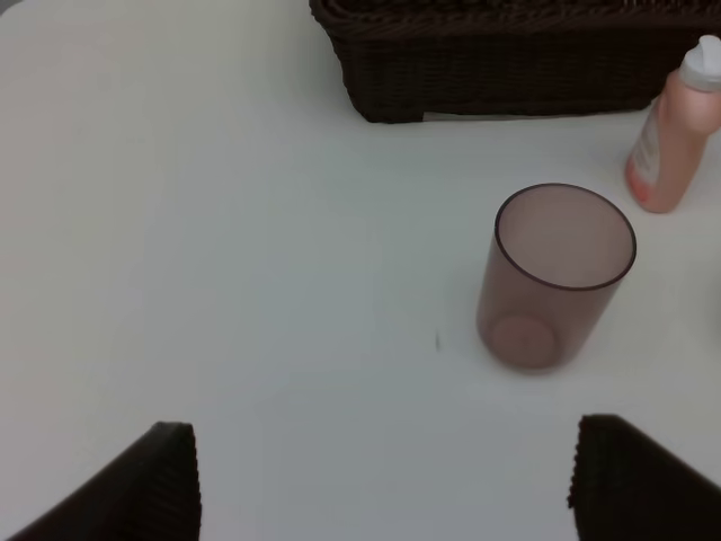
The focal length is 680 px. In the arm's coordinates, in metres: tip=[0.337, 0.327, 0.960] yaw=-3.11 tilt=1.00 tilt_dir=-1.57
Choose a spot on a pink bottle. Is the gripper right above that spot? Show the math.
Pink bottle: at (669, 140)
Going straight down, the gripper lands: below the image
Gap right in the image ≈ 0.199 m
Gap up in the image ≈ 0.269 m
Image right, in the arm's axes = (cos(yaw), sin(yaw)) = (cos(-3.11), sin(-3.11)) = (-1.000, -0.032)
Image up, in the arm's axes = (-sin(yaw), cos(yaw)) = (0.032, -1.000)
Move = gap right × image right + gap up × image up = 0.199 × (-1.000, -0.032) + 0.269 × (0.032, -1.000) = (-0.190, -0.275) m
Goal = tip + move = (0.337, 0.327) + (-0.190, -0.275) = (0.147, 0.052) m
Distance to move = √((-0.190)² + (-0.275)²) = 0.334 m
Lined up (within 0.02 m)? 0.334 ≥ 0.02, so no
